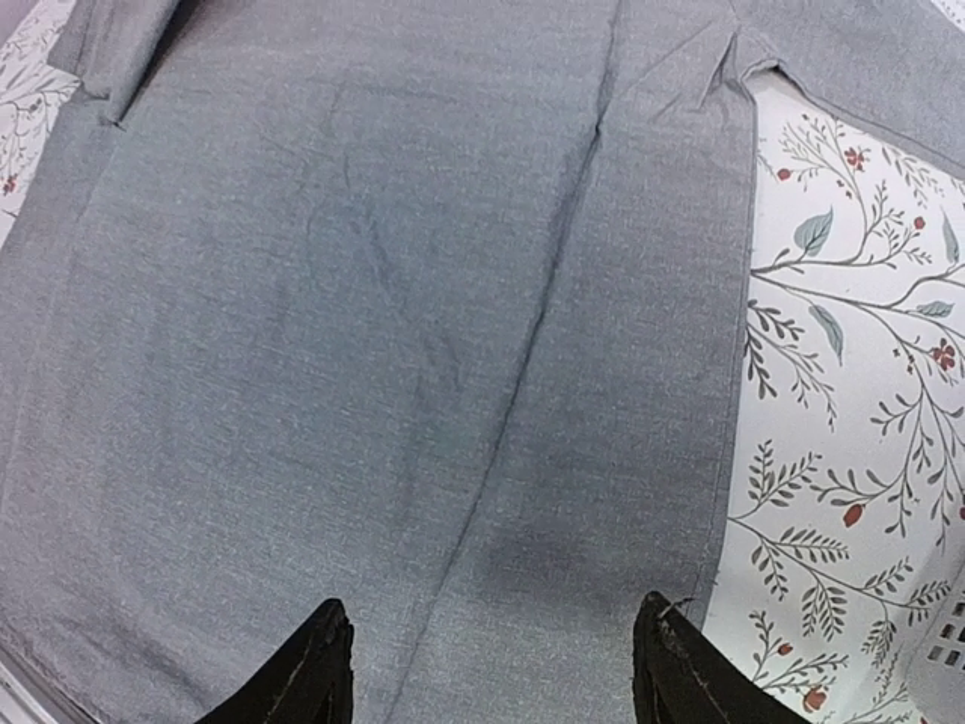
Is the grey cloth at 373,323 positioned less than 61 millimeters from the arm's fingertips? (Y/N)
N
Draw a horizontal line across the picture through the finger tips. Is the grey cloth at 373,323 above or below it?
above
